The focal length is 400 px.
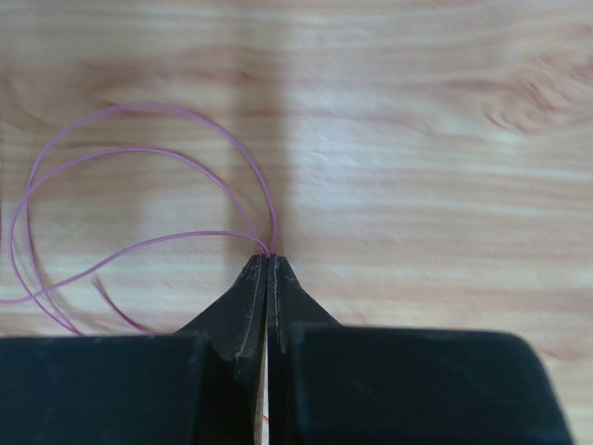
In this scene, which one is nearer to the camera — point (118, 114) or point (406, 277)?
point (118, 114)

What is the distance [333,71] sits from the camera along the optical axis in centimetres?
12.4

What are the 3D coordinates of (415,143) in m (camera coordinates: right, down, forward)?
(0.040, -0.027, 0.139)

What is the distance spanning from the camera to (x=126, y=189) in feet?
0.44

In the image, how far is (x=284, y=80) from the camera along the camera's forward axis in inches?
4.87

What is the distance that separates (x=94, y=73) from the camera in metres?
0.12

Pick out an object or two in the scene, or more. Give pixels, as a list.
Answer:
- pink cable (144, 153)

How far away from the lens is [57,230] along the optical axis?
136mm

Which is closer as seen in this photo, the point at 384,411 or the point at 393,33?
the point at 384,411

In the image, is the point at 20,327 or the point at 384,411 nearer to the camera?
the point at 384,411

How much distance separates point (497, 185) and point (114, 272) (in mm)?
146

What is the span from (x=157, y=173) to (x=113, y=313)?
0.06 m

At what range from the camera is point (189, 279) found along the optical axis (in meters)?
0.15

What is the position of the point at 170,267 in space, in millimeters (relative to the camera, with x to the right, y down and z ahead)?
(-48, 17, 149)

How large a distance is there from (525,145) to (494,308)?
72mm

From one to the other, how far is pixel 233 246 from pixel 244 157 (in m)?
0.04

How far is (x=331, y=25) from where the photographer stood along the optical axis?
0.388ft

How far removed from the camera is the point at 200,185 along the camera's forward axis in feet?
0.45
